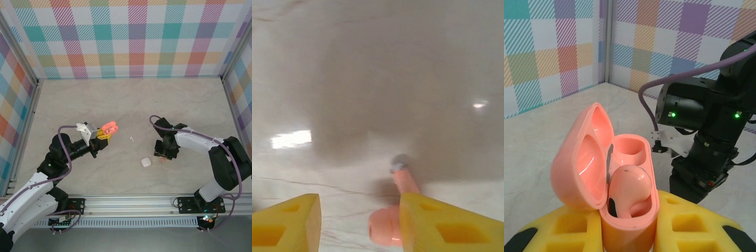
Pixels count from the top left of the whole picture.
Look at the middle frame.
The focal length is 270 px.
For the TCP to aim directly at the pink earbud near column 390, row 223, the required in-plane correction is 1.2 centimeters right and 1.2 centimeters down.
